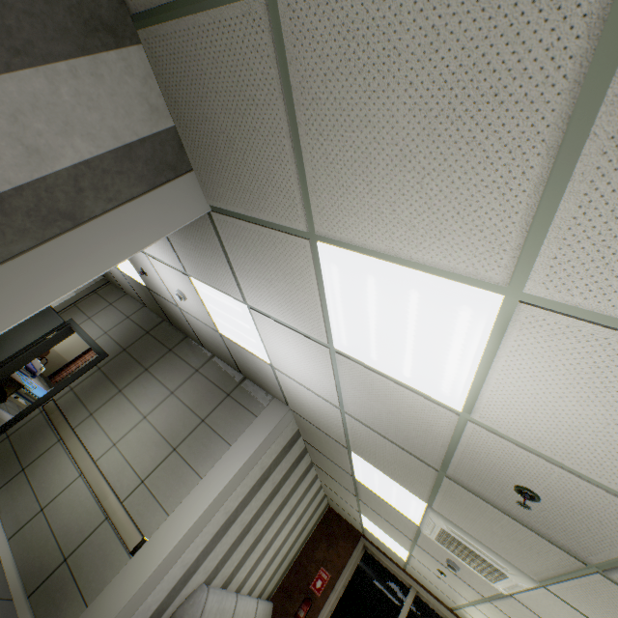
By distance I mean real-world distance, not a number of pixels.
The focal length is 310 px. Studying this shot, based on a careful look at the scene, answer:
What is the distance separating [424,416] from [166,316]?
16.5 feet

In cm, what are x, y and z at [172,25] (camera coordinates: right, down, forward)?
(-63, -130, 142)

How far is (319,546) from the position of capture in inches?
284

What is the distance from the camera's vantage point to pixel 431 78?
0.93 metres

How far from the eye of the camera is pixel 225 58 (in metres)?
1.35

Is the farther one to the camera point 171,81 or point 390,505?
point 390,505

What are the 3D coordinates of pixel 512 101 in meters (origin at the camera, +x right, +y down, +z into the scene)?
(0.56, -0.57, 0.85)

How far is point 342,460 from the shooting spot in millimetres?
4285

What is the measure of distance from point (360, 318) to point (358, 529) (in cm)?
739

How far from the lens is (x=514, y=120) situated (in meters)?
0.87

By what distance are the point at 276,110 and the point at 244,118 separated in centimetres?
23

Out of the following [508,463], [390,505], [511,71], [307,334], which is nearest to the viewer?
[511,71]

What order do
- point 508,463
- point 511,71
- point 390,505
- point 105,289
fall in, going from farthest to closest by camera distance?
1. point 105,289
2. point 390,505
3. point 508,463
4. point 511,71

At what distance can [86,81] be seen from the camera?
153 centimetres

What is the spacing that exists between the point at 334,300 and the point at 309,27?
1311mm

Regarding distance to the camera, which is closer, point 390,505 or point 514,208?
point 514,208

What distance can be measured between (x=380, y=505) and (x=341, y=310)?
3894 millimetres

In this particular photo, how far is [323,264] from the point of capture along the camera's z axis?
1818mm

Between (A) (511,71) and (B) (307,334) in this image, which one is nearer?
(A) (511,71)

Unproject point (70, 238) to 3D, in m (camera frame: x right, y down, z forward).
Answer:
(-1.29, -0.38, 1.67)

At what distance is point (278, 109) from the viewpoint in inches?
52.9

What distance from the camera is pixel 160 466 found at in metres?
4.02

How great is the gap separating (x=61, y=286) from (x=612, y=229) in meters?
2.40
